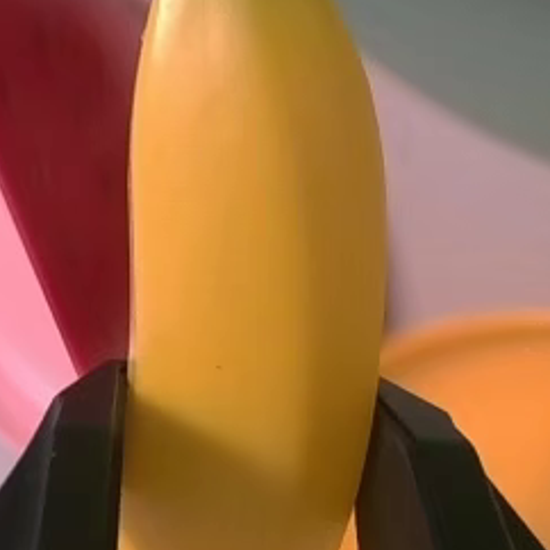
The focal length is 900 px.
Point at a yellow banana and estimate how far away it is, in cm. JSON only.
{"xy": [260, 262], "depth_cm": 10.3}
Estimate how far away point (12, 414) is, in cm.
34.0
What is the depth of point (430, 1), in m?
0.194
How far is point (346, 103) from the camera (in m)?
0.101
